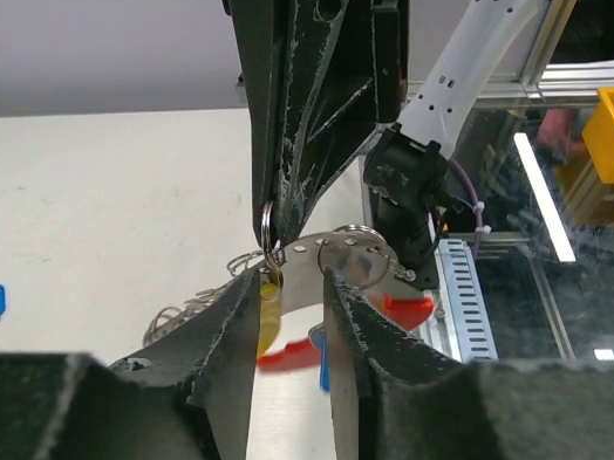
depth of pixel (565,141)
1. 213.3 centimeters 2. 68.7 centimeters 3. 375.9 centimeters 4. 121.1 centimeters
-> 2.
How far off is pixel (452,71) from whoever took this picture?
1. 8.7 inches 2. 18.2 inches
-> 2.
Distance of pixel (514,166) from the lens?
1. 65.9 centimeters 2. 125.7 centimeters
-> 1.
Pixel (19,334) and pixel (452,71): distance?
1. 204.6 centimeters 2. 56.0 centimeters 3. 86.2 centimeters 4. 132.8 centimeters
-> 2.
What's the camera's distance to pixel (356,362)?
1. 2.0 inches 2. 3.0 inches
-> 2.
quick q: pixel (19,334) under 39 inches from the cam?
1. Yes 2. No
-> 1.
